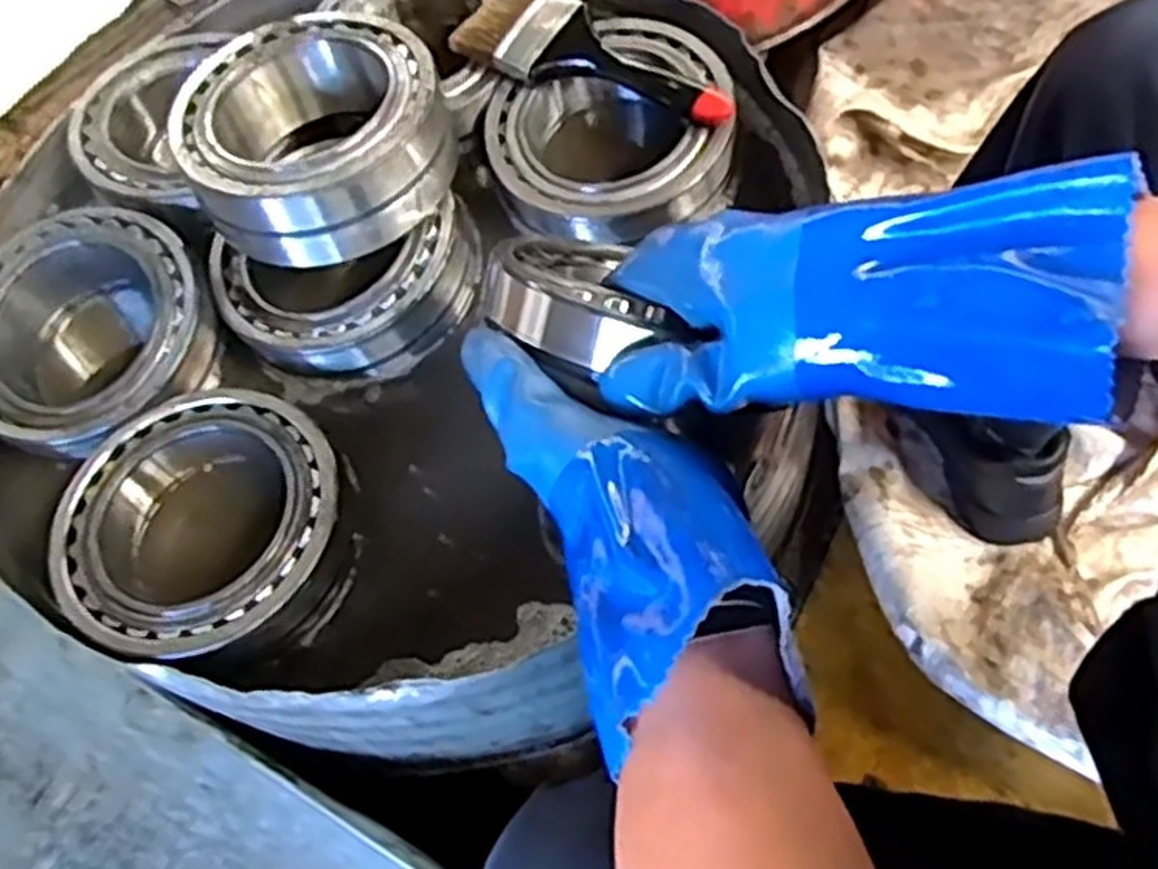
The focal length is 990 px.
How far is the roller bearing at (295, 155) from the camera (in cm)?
62.9
